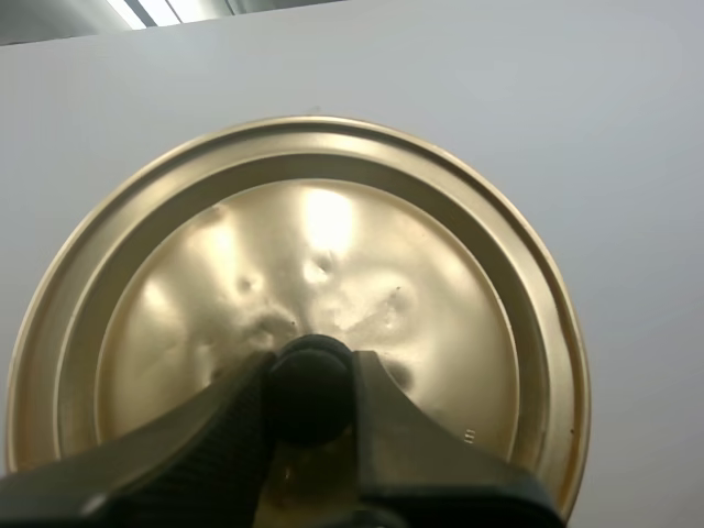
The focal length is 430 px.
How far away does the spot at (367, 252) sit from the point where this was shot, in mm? 155
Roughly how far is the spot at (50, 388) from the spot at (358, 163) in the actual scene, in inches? 5.0
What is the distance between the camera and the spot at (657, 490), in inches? 11.5
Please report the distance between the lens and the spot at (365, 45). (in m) 0.334
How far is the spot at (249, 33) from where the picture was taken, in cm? 34.5
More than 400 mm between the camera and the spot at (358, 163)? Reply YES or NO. NO
